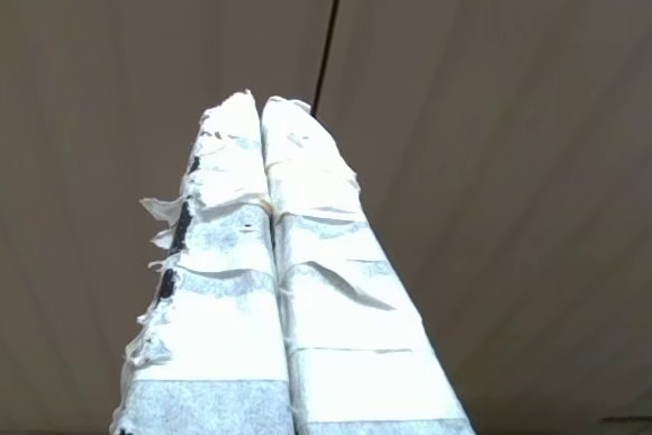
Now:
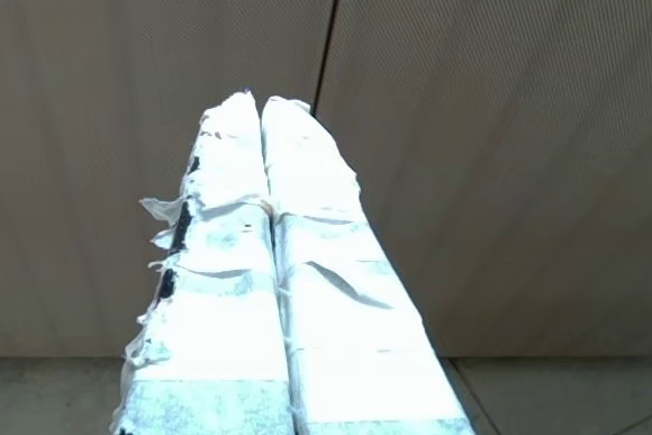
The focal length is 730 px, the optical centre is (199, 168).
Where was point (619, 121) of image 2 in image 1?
[484, 315]
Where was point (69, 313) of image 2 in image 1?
[101, 407]
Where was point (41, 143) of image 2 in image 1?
[95, 324]
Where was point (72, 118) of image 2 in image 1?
[118, 314]
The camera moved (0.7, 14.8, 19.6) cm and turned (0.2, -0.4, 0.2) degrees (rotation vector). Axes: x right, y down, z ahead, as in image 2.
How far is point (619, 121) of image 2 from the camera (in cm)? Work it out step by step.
Match in image 1: (484, 315)
Lens distortion: small
Without the rotation = (484, 315) rotated by (-0.2, 0.4, -0.2) degrees = (491, 317)
Shift in y = 317 - 121 = 196 px
Pixels from centre = 317 - 168 = 149 px
Depth = (focal length · move down - pixels from centre · move ahead) / shift = (730 · 14.8 - 149 · 19.6) / 196 = (10804 - 2920.4) / 196 = 7883.6 / 196 = 40.2 cm
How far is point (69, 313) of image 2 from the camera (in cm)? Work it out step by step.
Match in image 1: (101, 407)
Lens distortion: small
Without the rotation = (101, 407) rotated by (-0.2, 0.4, -0.2) degrees = (107, 410)
Shift in y = 410 - 313 = 97 px
Pixels from centre = 410 - 168 = 242 px
Depth = (focal length · move down - pixels from centre · move ahead) / shift = (730 · 14.8 - 242 · 19.6) / 97 = (10804 - 4743.2) / 97 = 6060.8 / 97 = 62.5 cm
